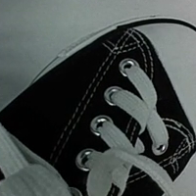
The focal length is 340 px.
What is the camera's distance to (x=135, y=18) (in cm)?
21.9

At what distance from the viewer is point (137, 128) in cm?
13.6

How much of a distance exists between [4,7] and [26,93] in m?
0.061

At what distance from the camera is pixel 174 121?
0.160 meters

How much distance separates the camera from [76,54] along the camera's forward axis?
155 mm

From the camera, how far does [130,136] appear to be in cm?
13.3

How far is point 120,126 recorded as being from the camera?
0.135 m

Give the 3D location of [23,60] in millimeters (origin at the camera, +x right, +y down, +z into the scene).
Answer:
(-38, -20, 170)

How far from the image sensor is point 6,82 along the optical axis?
0.533 feet

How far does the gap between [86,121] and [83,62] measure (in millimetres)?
30

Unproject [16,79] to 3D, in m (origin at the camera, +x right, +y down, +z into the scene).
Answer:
(-0.041, -0.009, 0.166)

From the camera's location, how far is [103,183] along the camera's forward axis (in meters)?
0.116

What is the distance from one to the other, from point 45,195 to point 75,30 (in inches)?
4.54

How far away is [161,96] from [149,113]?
0.018 meters

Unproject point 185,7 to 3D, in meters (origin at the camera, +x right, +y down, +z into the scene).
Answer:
(0.068, -0.070, 0.250)

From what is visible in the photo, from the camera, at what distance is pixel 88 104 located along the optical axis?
0.466ft
